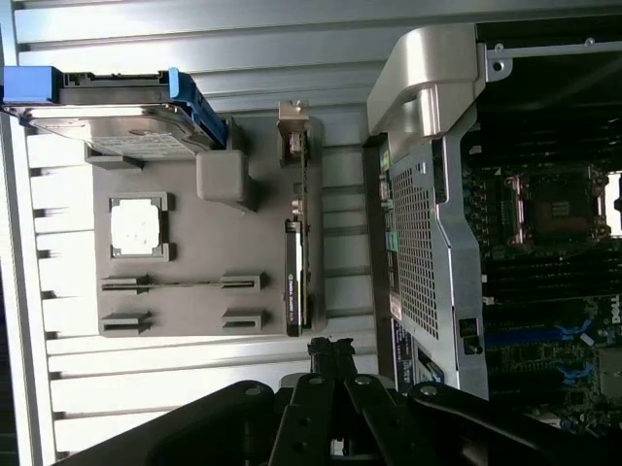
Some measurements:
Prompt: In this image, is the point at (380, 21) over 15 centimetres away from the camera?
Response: Yep

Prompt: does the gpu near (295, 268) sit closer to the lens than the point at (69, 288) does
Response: Yep

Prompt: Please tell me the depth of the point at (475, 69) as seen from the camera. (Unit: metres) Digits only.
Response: 0.202

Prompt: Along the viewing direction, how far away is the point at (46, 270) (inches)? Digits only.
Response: 14.6

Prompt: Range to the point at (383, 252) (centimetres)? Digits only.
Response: 35.6

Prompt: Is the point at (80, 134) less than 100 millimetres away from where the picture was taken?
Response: Nope

